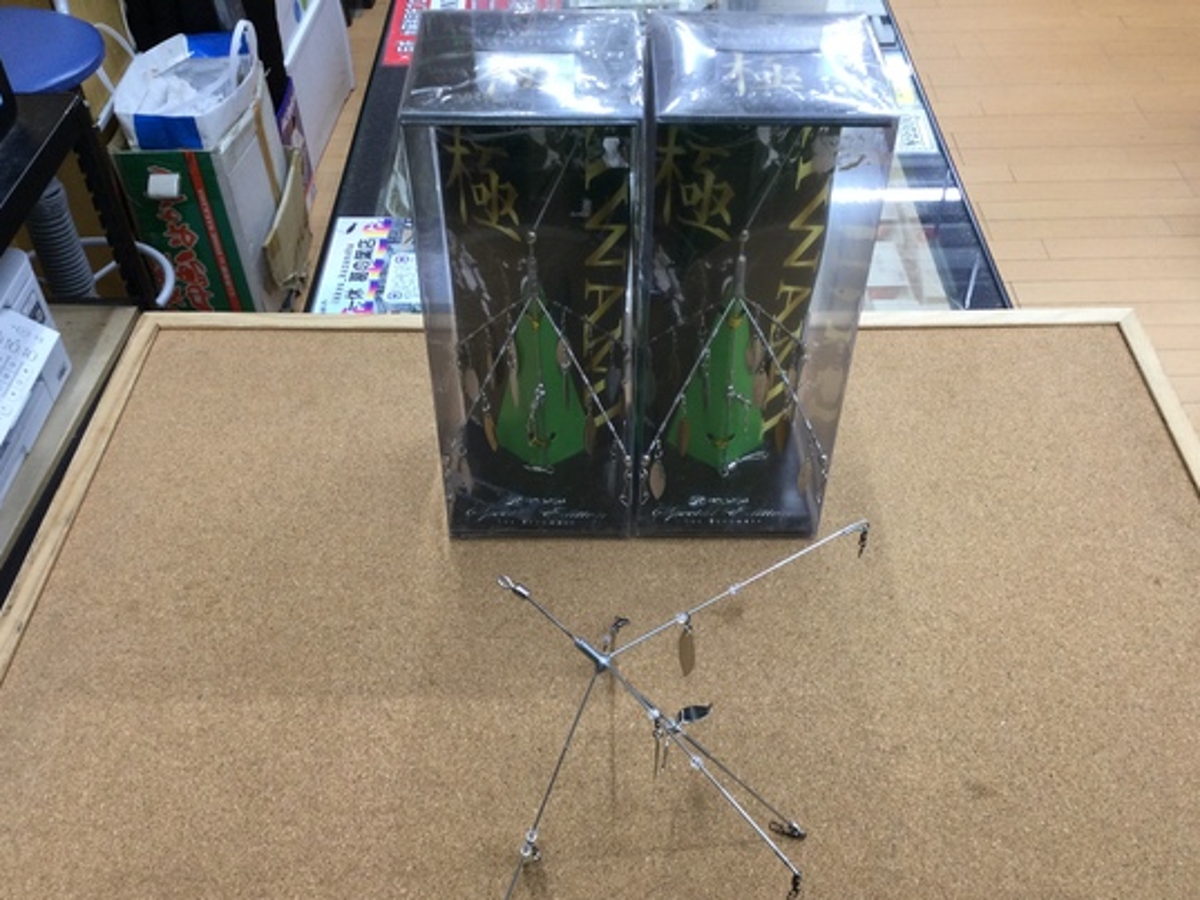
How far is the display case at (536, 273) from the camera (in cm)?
55.2
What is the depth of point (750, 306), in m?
0.508
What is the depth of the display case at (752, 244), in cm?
55.3
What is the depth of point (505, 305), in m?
0.507
